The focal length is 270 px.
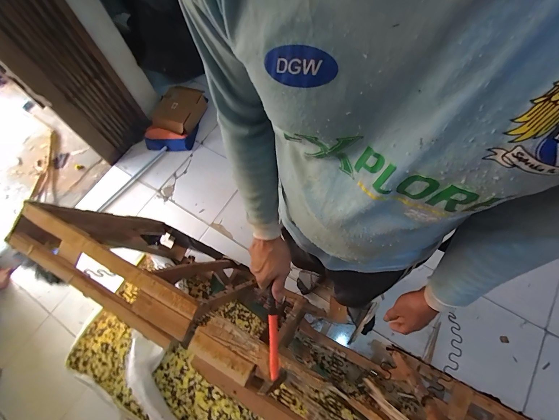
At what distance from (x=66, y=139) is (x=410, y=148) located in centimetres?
206.8

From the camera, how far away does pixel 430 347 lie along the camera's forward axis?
1.185m

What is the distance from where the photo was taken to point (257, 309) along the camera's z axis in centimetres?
111.1

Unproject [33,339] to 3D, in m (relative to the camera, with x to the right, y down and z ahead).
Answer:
(-1.154, 0.606, 1.288)

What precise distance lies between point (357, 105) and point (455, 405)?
1193 millimetres

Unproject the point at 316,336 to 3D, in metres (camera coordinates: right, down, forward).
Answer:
(0.149, 0.508, 1.104)

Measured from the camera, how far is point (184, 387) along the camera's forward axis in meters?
1.025

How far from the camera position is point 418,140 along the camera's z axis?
20.7 cm

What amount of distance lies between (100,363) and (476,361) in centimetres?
150.9

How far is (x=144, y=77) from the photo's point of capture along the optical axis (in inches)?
64.98

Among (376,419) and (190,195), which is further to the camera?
(190,195)

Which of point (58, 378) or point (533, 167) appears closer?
point (533, 167)

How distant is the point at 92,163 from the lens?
165.6 centimetres

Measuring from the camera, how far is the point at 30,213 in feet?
2.366

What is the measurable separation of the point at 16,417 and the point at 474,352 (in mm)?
2002

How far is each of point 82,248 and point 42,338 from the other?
1.039 m

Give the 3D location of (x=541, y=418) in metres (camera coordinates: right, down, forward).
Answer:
(0.978, 0.774, 1.025)

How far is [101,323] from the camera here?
112.6 centimetres

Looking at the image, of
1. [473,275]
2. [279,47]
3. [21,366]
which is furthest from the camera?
[21,366]

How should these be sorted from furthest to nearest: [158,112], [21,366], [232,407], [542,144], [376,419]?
1. [158,112]
2. [21,366]
3. [232,407]
4. [376,419]
5. [542,144]

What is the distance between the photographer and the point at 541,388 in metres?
1.081

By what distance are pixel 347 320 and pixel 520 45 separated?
1.265 meters
